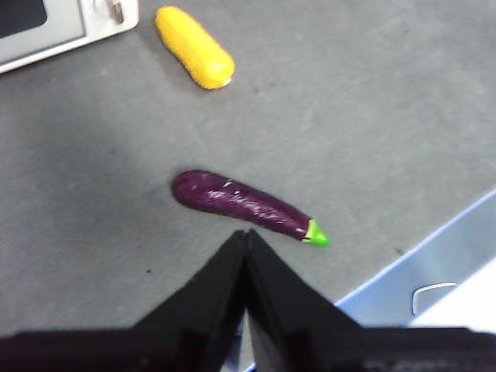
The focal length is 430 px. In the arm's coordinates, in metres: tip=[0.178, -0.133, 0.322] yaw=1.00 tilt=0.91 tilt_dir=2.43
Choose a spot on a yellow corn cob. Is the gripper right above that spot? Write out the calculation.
Yellow corn cob: pixel (209, 64)
Going straight down, the gripper lands at: (183, 369)
Gap right in the picture ~ 0.006 m
Gap up in the picture ~ 0.311 m
Picture right, in the arm's axes = (cos(yaw), sin(yaw)) = (cos(1.00), sin(1.00)) = (0.540, 0.841)
Picture up, in the arm's axes = (-sin(yaw), cos(yaw)) = (-0.841, 0.540)
Move = gap right * picture right + gap up * picture up = 0.006 * (0.540, 0.841) + 0.311 * (-0.841, 0.540) = (-0.258, 0.173) m
New position = tip + move = (0.178, -0.133) + (-0.258, 0.173) = (-0.080, 0.040) m
Distance to move = sqrt((-0.258)**2 + 0.173**2) = 0.311 m
Lined up (within 0.02 m)? 0.311 >= 0.02, so no
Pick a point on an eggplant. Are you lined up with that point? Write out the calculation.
Eggplant: pixel (206, 191)
Going straight down, the gripper lands at: (183, 369)
Gap right in the picture ~ 0.010 m
Gap up in the picture ~ 0.155 m
Picture right, in the arm's axes = (cos(yaw), sin(yaw)) = (cos(1.00), sin(1.00)) = (0.540, 0.841)
Picture up, in the arm's axes = (-sin(yaw), cos(yaw)) = (-0.841, 0.540)
Move = gap right * picture right + gap up * picture up = 0.010 * (0.540, 0.841) + 0.155 * (-0.841, 0.540) = (-0.125, 0.092) m
New position = tip + move = (0.178, -0.133) + (-0.125, 0.092) = (0.053, -0.041) m
Distance to move = sqrt((-0.125)**2 + 0.092**2) = 0.155 m
Lined up (within 0.02 m)? 0.155 >= 0.02, so no
